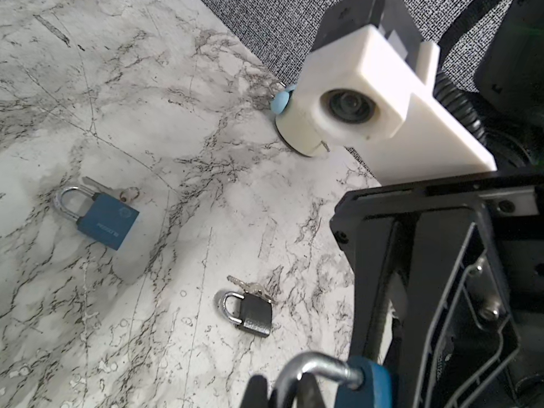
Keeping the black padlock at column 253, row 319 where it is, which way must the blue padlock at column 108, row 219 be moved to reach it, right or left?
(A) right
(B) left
A
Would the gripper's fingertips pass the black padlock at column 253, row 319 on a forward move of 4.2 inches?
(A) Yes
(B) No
B
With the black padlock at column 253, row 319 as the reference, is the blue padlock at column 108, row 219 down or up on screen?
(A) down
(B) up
B
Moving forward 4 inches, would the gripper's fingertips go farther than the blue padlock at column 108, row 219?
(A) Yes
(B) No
B
